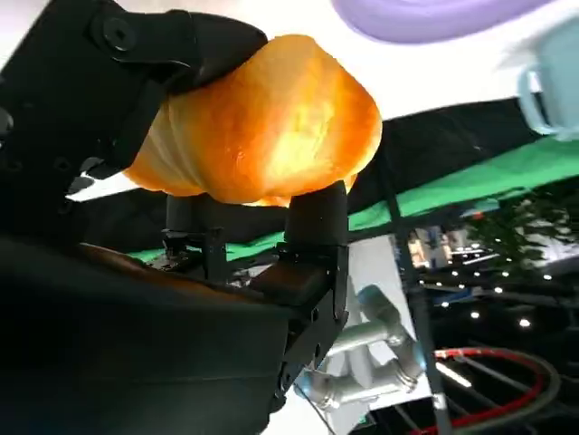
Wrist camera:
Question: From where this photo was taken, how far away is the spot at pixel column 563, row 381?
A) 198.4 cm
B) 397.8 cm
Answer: B

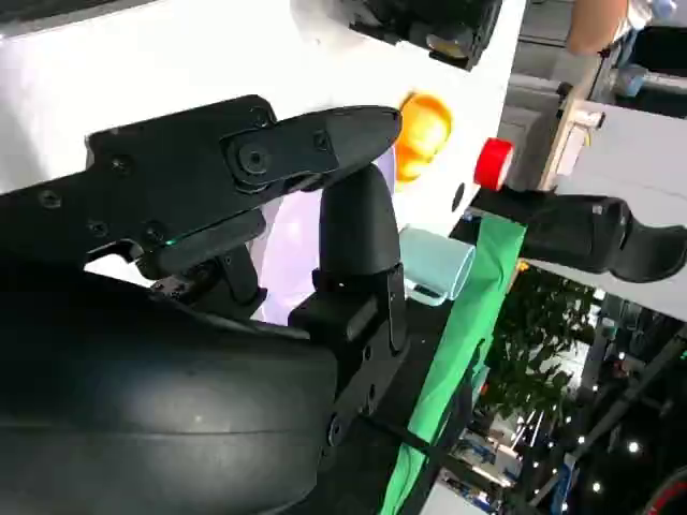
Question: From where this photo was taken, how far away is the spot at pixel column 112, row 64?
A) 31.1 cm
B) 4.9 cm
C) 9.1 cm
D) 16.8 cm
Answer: D

